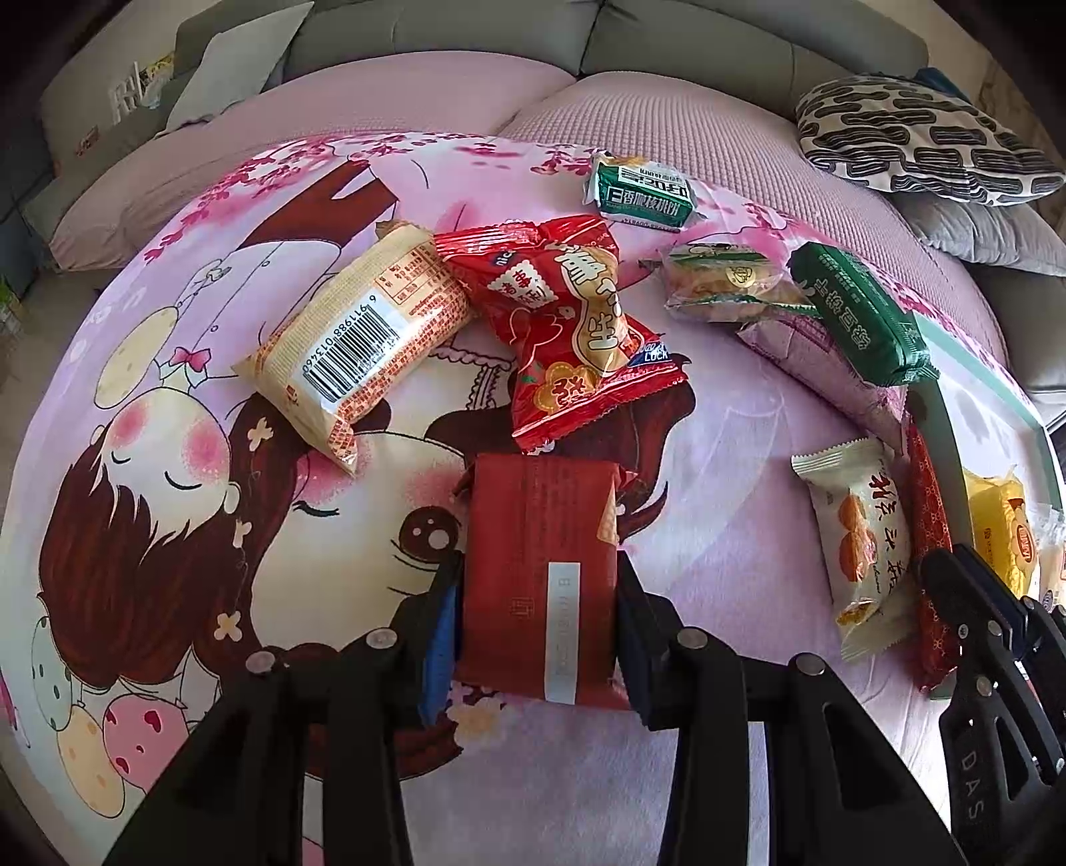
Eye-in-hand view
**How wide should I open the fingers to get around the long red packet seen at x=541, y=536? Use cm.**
3.9 centimeters

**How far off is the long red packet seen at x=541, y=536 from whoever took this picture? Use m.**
0.105 meters

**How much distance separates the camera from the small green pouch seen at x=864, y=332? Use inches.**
4.7 inches

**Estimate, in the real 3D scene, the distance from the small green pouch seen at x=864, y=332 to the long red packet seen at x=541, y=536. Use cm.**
15.2 centimeters

